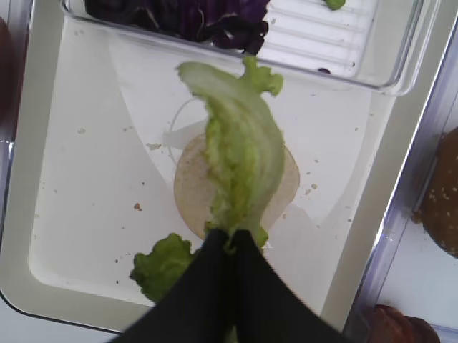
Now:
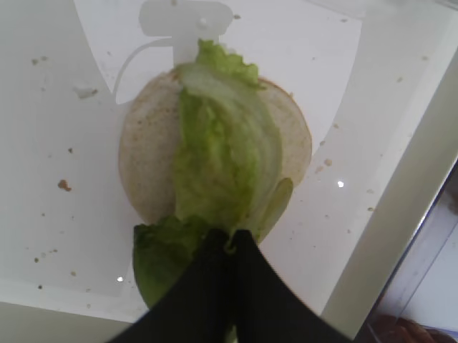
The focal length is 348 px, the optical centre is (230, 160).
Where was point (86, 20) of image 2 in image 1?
[156, 103]
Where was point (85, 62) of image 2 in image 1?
[154, 128]
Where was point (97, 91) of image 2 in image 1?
[161, 145]
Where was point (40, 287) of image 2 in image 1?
[117, 282]
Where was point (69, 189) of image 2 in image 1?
[141, 209]
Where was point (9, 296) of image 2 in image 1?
[95, 289]
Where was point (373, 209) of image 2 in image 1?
[351, 220]
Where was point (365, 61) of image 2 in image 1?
[330, 118]
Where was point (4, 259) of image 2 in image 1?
[95, 261]
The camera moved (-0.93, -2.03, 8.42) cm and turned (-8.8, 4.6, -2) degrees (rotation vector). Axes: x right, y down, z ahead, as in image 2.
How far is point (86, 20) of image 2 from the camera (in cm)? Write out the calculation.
Same point in image 1: (156, 103)
Lens distortion: small
Without the rotation = (156, 103) rotated by (8.8, -4.6, 2) degrees = (126, 41)
Disparity in x = 126 − 86 = 40 px
Pixels from centre = 126 − 230 = -104 px
Depth = (focal length × move right − pixels from centre × move ahead) / disparity = (348 × (-0.93) − (-104) × 8.42) / 40 = (-323.64 − (-875.68)) / 40 = 552.04 / 40 = 13.8 cm
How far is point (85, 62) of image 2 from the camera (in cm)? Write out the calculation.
Same point in image 1: (154, 128)
Lens distortion: small
Without the rotation = (154, 128) rotated by (8.8, -4.6, 2) degrees = (124, 68)
Disparity in x = 124 − 85 = 39 px
Pixels from centre = 124 − 230 = -106 px
Depth = (focal length × move right − pixels from centre × move ahead) / disparity = (348 × (-0.93) − (-106) × 8.42) / 39 = (-323.64 − (-892.52)) / 39 = 568.88 / 39 = 14.6 cm
